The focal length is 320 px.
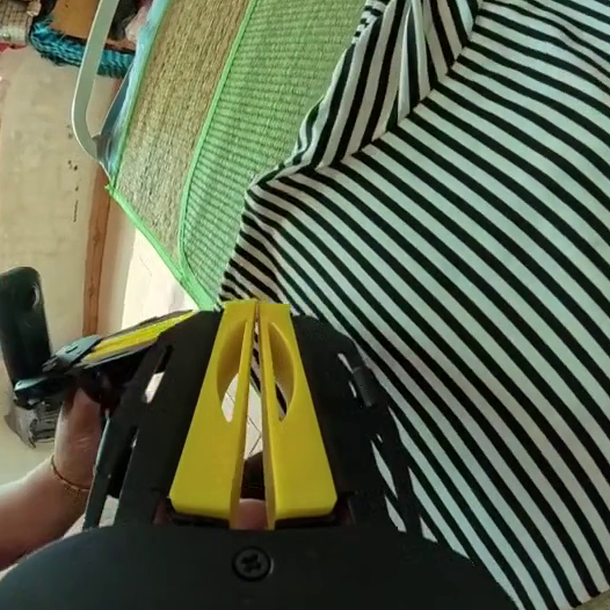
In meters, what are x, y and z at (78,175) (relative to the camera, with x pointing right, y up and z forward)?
(-2.038, 1.225, 2.358)

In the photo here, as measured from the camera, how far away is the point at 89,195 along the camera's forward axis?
2.557 m

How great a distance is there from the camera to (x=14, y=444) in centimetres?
288.0

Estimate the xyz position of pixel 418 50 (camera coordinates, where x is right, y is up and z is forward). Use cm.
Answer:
(6.1, 12.6, 13.0)

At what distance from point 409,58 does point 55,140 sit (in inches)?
123.51

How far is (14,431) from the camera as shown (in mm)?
3030

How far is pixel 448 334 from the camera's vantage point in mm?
135

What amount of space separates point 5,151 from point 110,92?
104.4cm

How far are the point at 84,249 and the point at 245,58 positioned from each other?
346.2cm

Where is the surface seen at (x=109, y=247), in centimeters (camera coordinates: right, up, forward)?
(-195.5, 60.0, 284.9)

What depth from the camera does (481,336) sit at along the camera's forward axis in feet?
0.411

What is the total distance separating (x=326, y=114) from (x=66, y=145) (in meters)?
3.109

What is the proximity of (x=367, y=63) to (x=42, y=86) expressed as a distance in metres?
3.002

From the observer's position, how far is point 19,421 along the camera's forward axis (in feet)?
9.664

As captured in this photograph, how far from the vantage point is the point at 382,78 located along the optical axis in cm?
14.8

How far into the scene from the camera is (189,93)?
0.296 metres

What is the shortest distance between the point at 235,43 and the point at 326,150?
0.179 meters

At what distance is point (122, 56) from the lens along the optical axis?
1.576 meters
